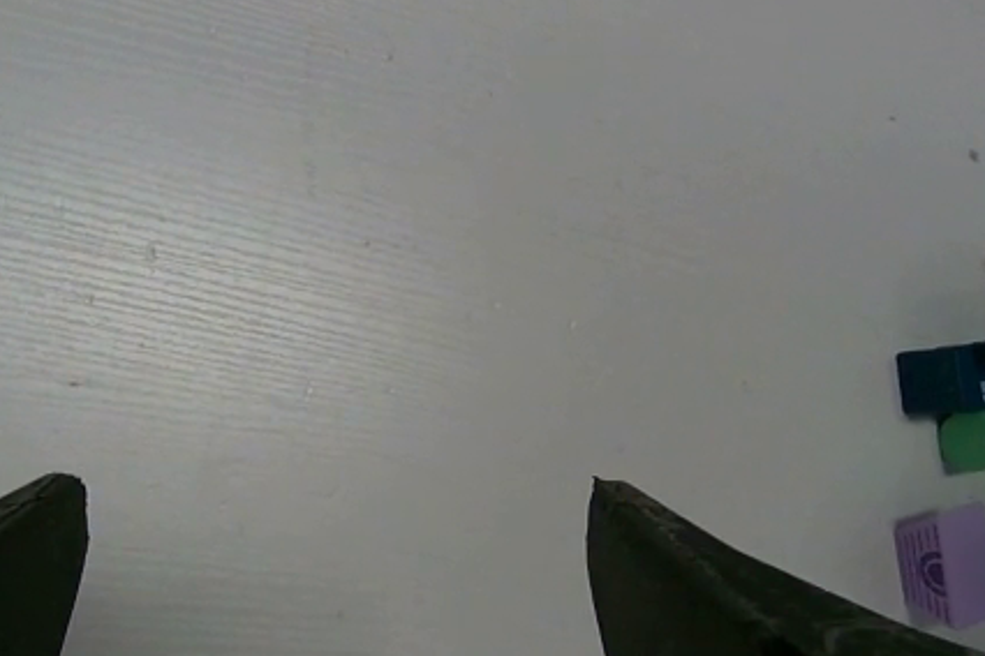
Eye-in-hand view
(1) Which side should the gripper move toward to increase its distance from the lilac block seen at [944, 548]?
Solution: left
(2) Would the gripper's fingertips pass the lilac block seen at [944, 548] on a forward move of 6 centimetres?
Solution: no
